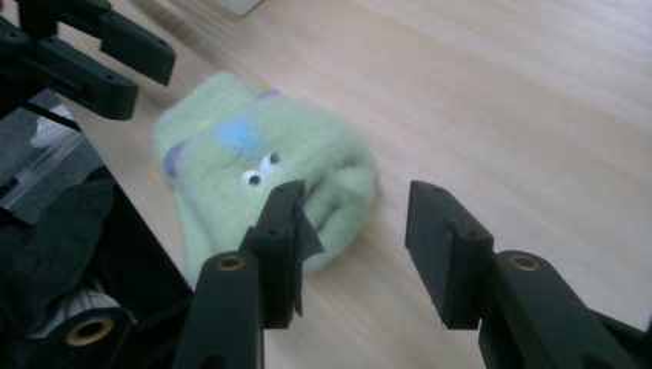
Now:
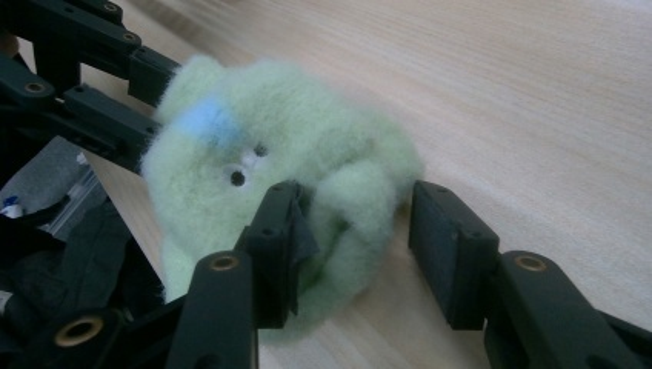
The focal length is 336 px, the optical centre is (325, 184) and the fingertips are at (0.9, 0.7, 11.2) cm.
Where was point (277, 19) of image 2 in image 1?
[269, 40]
